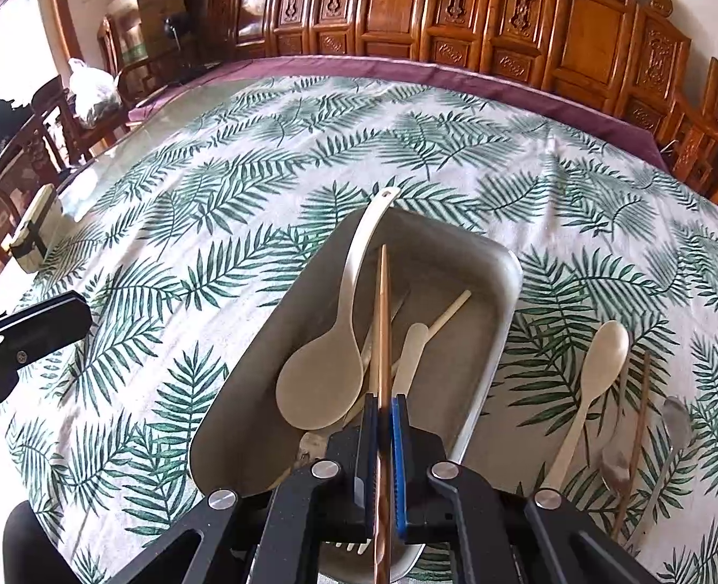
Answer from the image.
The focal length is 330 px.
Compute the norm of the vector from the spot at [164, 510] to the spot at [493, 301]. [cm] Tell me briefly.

Estimated: 27.9 centimetres.

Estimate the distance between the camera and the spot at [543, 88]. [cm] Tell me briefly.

Approximately 82.9 centimetres.

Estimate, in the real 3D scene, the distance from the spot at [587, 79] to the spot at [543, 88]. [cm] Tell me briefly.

Approximately 16.7 centimetres.

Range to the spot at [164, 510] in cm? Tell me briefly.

Roughly 16.0 centimetres from the viewpoint.

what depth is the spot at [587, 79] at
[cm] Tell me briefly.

Estimated at 71.6 centimetres.

